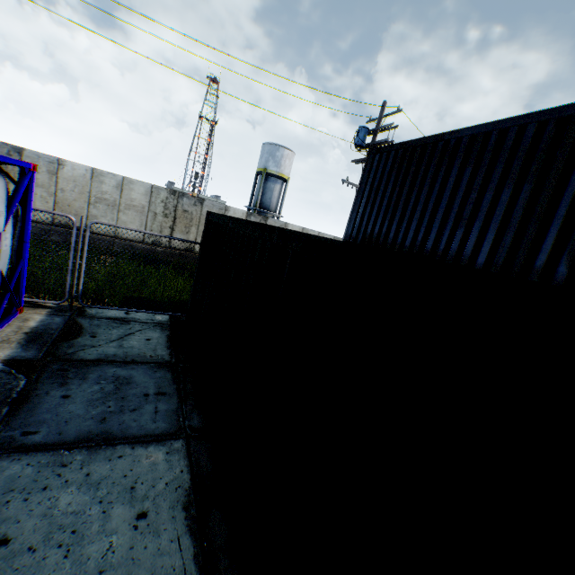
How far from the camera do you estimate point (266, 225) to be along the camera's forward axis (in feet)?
11.5

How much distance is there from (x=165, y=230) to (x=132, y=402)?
1212cm

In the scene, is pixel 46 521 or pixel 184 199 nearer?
pixel 46 521

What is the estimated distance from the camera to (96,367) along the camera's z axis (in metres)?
4.88

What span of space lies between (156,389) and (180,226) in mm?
11887

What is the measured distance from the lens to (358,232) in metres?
8.53

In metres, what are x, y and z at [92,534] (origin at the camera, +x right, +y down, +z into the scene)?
(-1.73, 2.18, 2.54)

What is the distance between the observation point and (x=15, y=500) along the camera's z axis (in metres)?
2.64

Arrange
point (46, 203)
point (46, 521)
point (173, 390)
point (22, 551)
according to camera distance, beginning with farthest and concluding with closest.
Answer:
point (46, 203)
point (173, 390)
point (46, 521)
point (22, 551)

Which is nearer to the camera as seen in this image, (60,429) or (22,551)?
(22,551)

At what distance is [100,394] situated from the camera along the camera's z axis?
4.25 meters

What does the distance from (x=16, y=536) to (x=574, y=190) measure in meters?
7.64

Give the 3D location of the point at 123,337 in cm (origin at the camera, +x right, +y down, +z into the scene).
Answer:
(-348, 106, 610)

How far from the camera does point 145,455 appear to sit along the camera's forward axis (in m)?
3.45

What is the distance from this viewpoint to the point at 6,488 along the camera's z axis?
8.93 ft

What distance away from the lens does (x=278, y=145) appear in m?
33.1

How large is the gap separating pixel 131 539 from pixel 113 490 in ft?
1.88

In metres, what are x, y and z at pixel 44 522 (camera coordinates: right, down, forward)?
(-2.14, 2.07, 2.54)

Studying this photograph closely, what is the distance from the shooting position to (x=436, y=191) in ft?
20.9

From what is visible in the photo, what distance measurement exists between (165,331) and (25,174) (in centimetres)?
400

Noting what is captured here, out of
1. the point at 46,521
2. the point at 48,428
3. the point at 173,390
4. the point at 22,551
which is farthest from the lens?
the point at 173,390

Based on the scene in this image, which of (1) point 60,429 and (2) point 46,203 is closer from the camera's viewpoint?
(1) point 60,429

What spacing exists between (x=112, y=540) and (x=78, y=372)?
9.50ft
